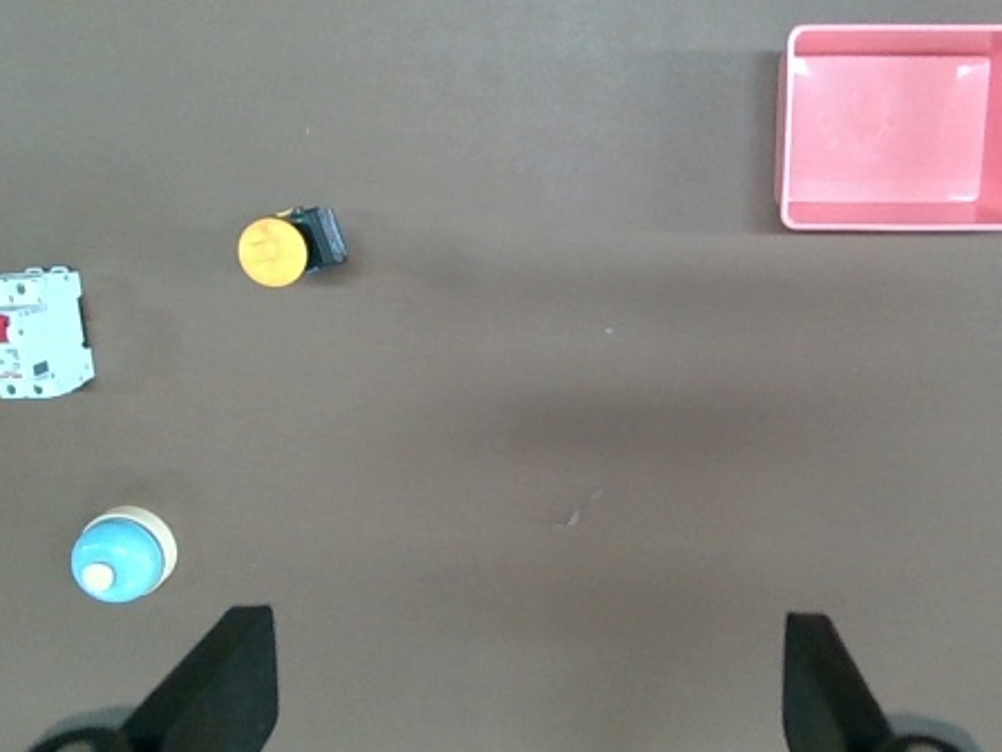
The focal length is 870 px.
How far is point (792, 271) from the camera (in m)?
0.555
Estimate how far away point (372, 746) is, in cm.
63.7
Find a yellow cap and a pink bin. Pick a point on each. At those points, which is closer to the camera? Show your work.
Yellow cap: pixel (269, 247), depth ≈ 48.3 cm
Pink bin: pixel (915, 126), depth ≈ 53.3 cm
Comparison: 48.3 < 53.3
Closer: yellow cap
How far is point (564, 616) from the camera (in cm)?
61.0
